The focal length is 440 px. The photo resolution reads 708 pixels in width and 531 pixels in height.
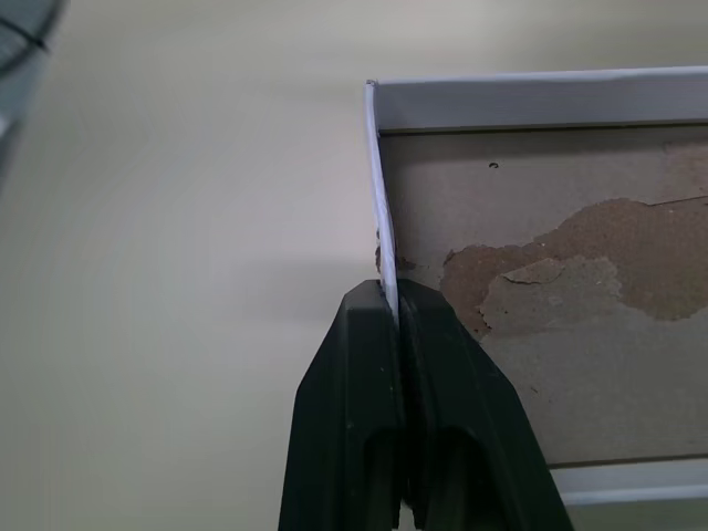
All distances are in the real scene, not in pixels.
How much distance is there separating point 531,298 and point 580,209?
3.0cm

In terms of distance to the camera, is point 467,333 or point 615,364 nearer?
point 467,333

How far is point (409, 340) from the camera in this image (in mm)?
70

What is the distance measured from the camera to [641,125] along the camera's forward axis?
0.418 feet

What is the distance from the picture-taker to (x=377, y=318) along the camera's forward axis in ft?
0.24

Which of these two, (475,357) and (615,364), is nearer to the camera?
(475,357)

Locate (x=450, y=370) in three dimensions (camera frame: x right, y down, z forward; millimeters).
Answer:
(15, 15, 64)

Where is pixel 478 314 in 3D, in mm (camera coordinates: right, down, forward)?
(32, 12, 106)

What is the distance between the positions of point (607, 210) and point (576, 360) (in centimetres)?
4.3

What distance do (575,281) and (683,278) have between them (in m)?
0.03

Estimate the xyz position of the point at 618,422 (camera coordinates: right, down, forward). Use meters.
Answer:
(0.061, 0.036, 0.098)

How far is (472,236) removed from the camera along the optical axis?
0.373ft

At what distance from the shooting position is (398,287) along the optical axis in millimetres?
84

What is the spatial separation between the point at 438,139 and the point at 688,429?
9.3 centimetres

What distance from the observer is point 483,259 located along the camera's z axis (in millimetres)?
111

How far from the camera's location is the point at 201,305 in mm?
125

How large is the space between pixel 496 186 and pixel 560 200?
1.8 centimetres

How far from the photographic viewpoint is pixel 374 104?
0.11 meters

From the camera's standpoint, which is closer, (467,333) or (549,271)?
(467,333)

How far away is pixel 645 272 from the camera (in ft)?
0.37

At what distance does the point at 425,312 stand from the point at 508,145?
0.07 m
